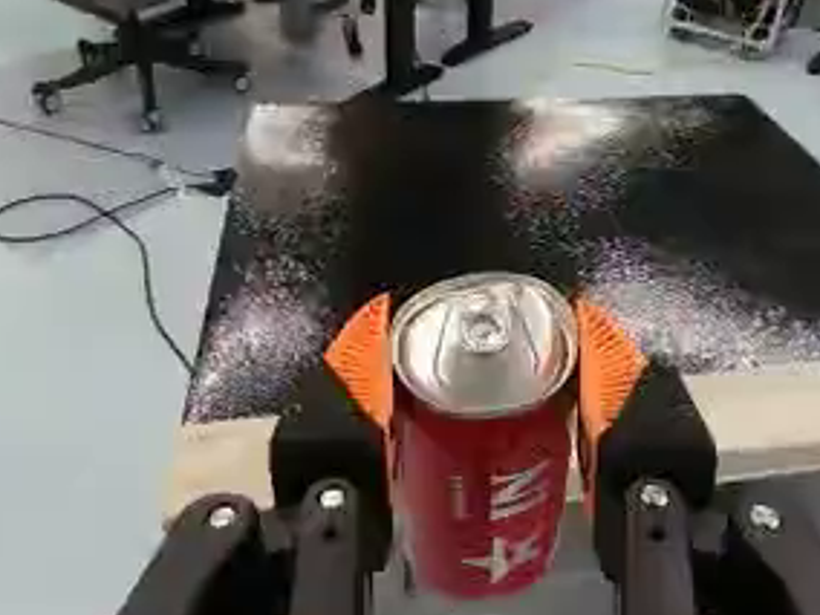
**Question:** Tell me the width of the shiny bare-metal lid at pixel (483, 342) in the real world. In m, please.
**Answer:** 0.047 meters

